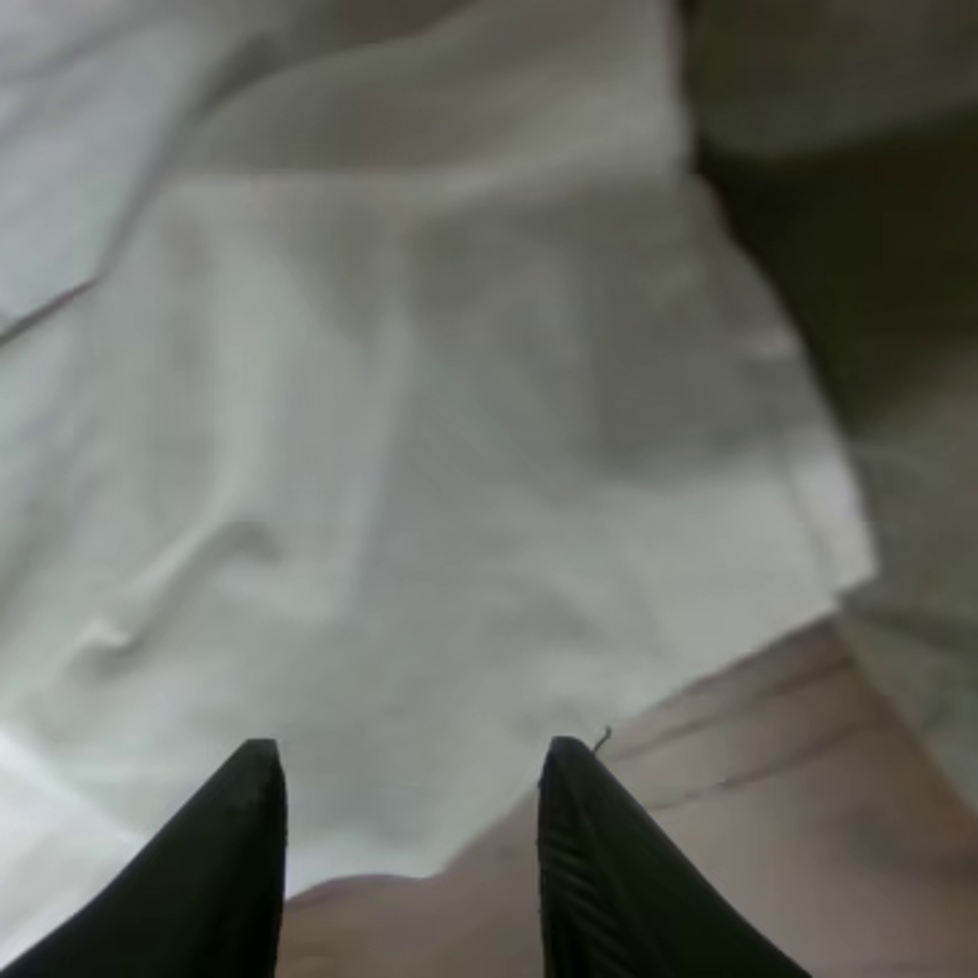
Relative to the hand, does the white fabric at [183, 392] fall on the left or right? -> Left.
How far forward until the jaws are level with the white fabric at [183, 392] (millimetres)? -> 75 mm.
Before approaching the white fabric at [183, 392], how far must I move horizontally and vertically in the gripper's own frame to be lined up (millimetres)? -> 41 mm to the left, 22 mm up.
